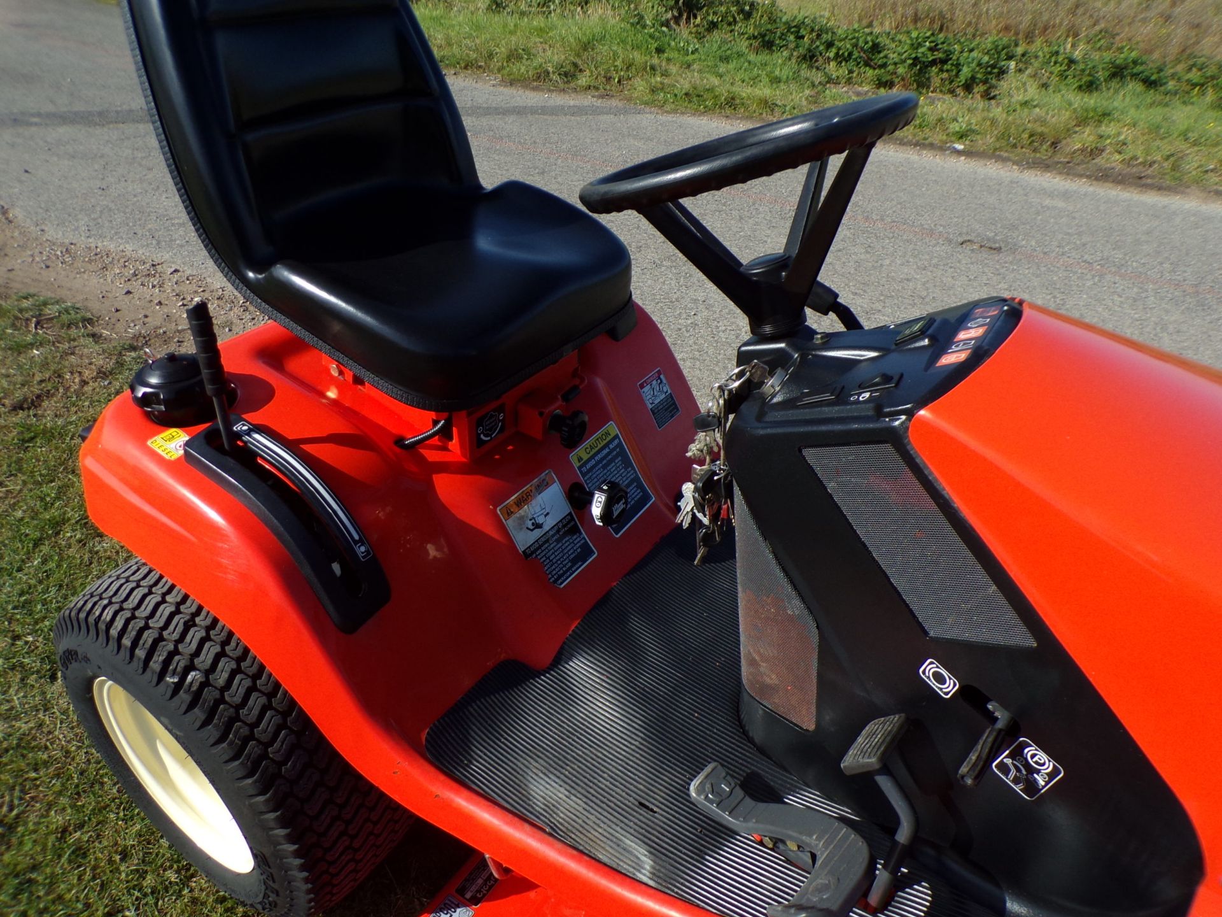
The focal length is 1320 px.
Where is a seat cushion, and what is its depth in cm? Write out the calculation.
Position in the image: (457, 292)
Endpoints: (274, 311), (629, 270)
Span in the image = sqrt((629 - 274)^2 + (311 - 270)^2) = 357 px
Real span: about 43.6 cm
Depth = focal length * real span / span in the image = 1320 * 43.6 / 357 = 161.2 cm
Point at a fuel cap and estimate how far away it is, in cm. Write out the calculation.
Position in the image: (171, 390)
Endpoints: (137, 369), (212, 414)
Span in the image = sqrt((212 - 137)^2 + (414 - 369)^2) = 87 px
Real span: about 10.3 cm
Depth = focal length * real span / span in the image = 1320 * 10.3 / 87 = 156.3 cm
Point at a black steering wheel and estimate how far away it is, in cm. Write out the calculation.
Position in the image: (750, 154)
Endpoints: (582, 200), (916, 103)
Span in the image = sqrt((916 - 582)^2 + (200 - 103)^2) = 348 px
Real span: about 34.0 cm
Depth = focal length * real span / span in the image = 1320 * 34.0 / 348 = 129.0 cm
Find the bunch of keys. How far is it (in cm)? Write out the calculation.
Position in the image: (714, 470)
Endpoints: (697, 565), (738, 367)
Span in the image = sqrt((738 - 697)^2 + (565 - 367)^2) = 202 px
Real span: about 21.6 cm
Depth = focal length * real span / span in the image = 1320 * 21.6 / 202 = 141.1 cm
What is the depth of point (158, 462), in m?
1.523
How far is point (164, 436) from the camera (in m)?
1.560
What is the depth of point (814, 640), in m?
1.360
